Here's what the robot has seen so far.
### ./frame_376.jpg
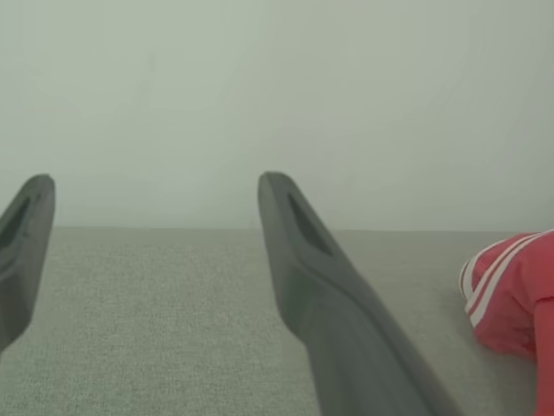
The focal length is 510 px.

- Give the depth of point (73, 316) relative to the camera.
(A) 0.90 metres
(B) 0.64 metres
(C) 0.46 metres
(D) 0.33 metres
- (D) 0.33 metres
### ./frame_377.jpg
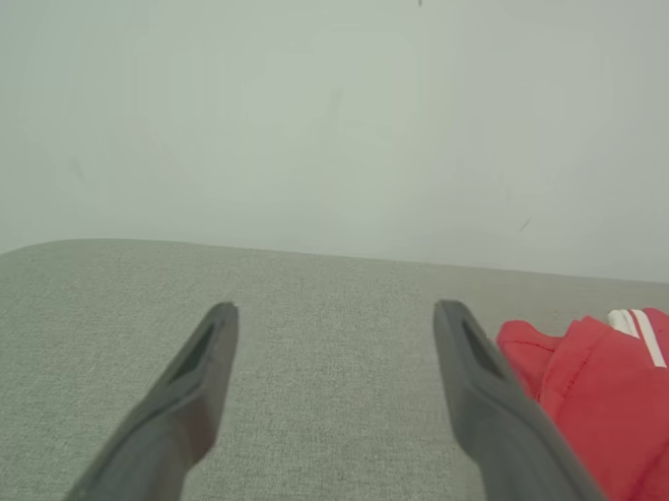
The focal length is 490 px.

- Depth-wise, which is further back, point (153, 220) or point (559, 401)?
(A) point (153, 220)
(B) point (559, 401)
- (A) point (153, 220)
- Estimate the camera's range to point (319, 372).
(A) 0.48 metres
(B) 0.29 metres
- (B) 0.29 metres
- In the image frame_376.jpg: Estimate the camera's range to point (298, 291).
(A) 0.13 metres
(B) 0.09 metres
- (B) 0.09 metres
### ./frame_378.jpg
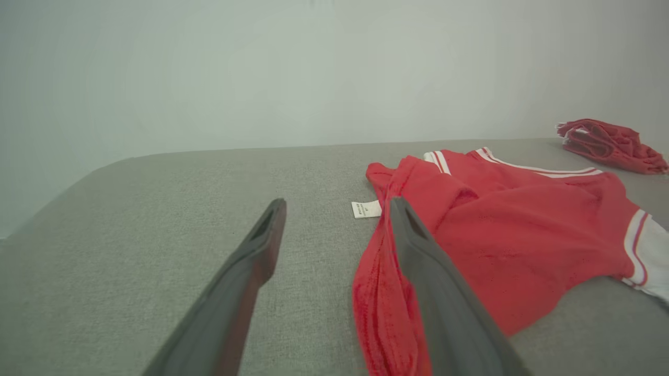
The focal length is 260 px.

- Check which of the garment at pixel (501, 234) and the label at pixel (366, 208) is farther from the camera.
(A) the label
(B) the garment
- (A) the label
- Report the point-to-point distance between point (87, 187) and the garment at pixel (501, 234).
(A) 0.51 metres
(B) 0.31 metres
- (A) 0.51 metres
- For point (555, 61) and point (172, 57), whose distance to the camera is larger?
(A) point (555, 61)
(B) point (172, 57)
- (A) point (555, 61)
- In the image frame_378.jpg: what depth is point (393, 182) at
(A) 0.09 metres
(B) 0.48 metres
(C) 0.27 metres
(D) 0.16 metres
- (C) 0.27 metres
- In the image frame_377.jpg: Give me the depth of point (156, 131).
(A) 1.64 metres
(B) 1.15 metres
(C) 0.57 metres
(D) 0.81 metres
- (C) 0.57 metres
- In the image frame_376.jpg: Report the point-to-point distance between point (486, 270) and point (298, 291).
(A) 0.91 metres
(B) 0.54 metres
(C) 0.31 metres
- (C) 0.31 metres
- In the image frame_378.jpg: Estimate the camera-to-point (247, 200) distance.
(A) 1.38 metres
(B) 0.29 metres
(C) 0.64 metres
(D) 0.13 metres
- (B) 0.29 metres
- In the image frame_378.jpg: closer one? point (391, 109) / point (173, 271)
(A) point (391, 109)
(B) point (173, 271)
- (B) point (173, 271)
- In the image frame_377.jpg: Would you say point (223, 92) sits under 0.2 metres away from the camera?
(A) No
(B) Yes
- (A) No
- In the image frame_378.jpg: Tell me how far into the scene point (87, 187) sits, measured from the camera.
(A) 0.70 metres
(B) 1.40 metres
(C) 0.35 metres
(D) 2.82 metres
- (C) 0.35 metres
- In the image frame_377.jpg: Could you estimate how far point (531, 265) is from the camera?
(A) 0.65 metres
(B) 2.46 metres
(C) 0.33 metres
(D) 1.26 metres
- (A) 0.65 metres
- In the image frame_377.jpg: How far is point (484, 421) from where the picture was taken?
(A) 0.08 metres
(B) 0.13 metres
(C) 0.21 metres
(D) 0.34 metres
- (A) 0.08 metres
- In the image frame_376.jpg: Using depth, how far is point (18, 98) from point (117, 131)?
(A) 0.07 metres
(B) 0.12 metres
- (B) 0.12 metres
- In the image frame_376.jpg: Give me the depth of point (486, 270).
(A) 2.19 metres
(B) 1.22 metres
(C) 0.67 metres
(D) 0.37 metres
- (D) 0.37 metres
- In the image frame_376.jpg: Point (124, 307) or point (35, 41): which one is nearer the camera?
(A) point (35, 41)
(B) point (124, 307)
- (B) point (124, 307)
